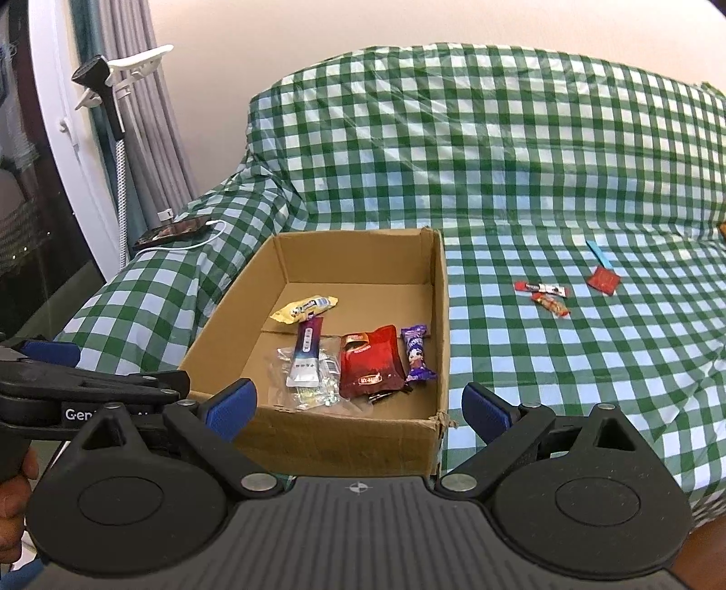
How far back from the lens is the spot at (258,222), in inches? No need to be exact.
27 in
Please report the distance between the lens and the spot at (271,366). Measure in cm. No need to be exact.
46 cm
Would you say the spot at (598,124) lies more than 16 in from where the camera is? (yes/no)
Yes
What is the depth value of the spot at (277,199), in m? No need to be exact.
0.76 m
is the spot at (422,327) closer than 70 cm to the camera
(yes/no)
Yes
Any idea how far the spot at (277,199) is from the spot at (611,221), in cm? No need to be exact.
83 cm
